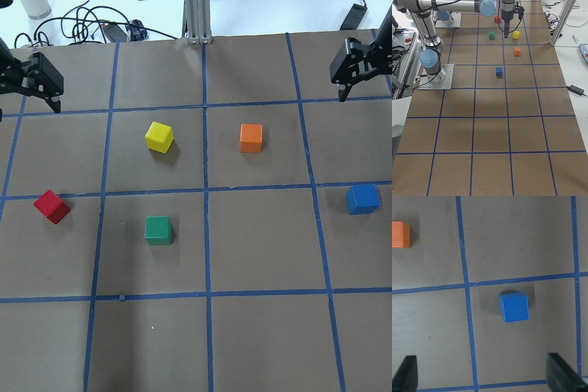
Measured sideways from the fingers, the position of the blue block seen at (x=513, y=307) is 8.3cm right.
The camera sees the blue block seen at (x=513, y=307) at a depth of 41.6cm.
